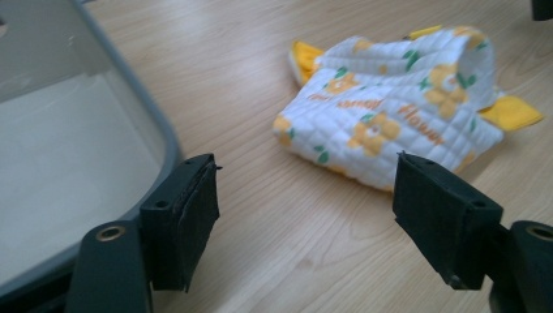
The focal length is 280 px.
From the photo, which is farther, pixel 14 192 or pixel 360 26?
pixel 360 26

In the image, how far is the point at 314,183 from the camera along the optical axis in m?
0.207

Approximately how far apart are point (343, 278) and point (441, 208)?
0.346 ft

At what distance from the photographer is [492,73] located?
0.187m

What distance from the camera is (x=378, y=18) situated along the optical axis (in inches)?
14.22

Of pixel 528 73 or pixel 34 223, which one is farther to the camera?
pixel 528 73

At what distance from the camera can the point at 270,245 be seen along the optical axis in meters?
0.178

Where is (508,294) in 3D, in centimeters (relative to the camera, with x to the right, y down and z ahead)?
(5.1, 3.0, 6.1)

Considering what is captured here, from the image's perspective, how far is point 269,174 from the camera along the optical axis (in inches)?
8.35

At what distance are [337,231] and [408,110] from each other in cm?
8.6

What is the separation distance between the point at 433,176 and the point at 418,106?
3.55 inches

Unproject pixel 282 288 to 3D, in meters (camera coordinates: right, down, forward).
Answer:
(0.004, 0.077, 0.162)

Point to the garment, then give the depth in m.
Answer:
(391,111), 0.164 m

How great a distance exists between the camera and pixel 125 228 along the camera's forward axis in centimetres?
6.7

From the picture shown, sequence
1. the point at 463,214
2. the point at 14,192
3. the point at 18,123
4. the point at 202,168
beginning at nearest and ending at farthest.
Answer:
the point at 463,214
the point at 202,168
the point at 14,192
the point at 18,123

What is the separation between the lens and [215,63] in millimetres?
302

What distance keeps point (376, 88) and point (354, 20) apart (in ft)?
0.693

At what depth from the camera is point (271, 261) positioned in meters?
0.172
